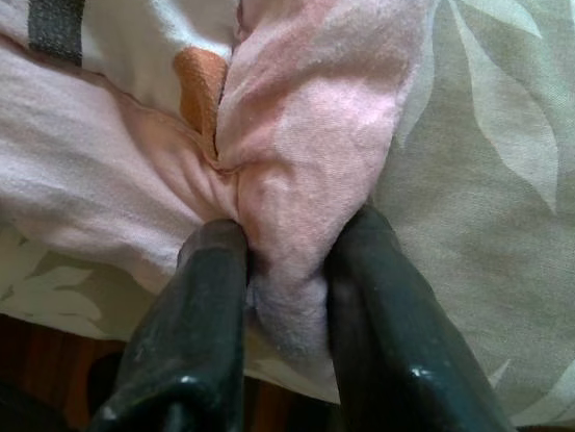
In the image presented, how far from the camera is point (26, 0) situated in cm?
8.5

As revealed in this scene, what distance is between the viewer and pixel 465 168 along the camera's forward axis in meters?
0.093

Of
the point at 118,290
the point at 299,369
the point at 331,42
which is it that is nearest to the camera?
the point at 331,42

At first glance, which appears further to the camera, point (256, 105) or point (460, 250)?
point (460, 250)

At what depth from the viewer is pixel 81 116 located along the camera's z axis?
0.095 metres

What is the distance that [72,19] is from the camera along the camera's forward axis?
0.087m

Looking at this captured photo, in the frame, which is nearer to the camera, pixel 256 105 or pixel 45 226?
pixel 256 105

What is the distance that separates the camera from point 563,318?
10.6 centimetres

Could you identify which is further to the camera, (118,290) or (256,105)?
(118,290)

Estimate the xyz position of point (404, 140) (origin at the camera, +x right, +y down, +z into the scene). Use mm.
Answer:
(26, -17, 92)

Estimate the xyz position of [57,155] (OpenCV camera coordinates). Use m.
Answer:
(-0.055, -0.014, 0.096)

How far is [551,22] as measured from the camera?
9.0 cm

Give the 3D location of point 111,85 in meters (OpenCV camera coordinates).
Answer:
(-0.043, -0.032, 0.097)

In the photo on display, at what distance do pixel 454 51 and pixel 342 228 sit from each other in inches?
1.81

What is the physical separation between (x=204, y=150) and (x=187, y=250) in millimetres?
26

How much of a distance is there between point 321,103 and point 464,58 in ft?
0.124

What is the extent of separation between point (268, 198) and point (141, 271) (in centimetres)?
4.9

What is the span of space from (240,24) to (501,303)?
9.1cm

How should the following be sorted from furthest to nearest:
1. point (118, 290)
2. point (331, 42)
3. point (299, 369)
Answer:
point (118, 290) → point (299, 369) → point (331, 42)

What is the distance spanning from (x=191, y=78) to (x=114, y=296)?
0.067m

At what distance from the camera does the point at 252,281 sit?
8.7 cm

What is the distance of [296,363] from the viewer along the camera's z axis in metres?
0.092

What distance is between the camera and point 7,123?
9.2 cm
